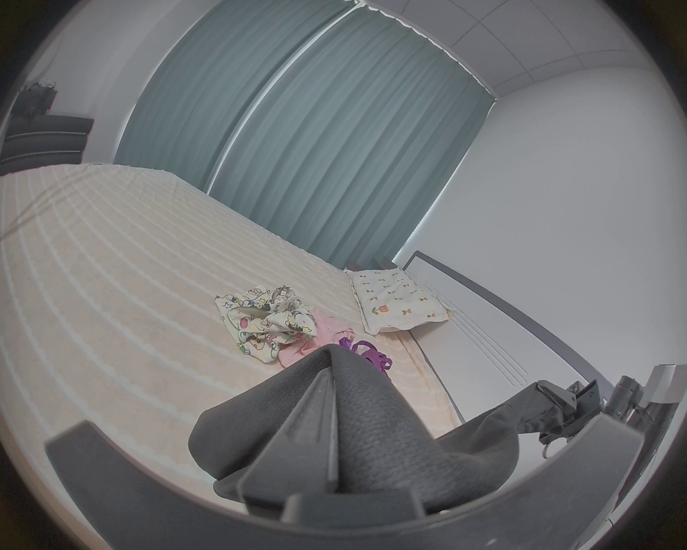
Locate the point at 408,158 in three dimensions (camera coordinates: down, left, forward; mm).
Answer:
(-1029, -585, 1423)

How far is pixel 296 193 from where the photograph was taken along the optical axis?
145.9 centimetres

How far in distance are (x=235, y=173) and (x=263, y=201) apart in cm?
36.3

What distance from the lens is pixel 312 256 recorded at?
1291 mm

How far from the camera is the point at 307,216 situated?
60.55 inches

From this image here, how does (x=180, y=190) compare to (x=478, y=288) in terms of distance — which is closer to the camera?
(x=478, y=288)

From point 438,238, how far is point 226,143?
189.2cm

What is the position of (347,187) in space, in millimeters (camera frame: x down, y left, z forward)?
(-737, -39, 1483)

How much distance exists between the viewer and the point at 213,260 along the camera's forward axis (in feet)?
1.82

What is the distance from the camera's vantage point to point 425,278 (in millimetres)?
1128

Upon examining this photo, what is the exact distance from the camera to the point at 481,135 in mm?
1260

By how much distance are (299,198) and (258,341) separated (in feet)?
4.47

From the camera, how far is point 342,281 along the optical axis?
1.20 m

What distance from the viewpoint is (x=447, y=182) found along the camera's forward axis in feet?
4.92

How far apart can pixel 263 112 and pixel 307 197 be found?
858mm

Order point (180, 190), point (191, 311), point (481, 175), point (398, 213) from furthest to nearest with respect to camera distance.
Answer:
1. point (398, 213)
2. point (481, 175)
3. point (180, 190)
4. point (191, 311)

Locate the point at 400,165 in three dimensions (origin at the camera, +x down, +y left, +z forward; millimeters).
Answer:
(-958, -508, 1444)

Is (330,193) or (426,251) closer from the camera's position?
(426,251)

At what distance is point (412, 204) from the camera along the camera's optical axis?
158.1 cm

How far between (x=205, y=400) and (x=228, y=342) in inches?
5.53

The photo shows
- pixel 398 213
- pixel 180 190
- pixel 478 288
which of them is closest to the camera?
pixel 478 288

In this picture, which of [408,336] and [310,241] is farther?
[310,241]

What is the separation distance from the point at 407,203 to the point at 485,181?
693 mm
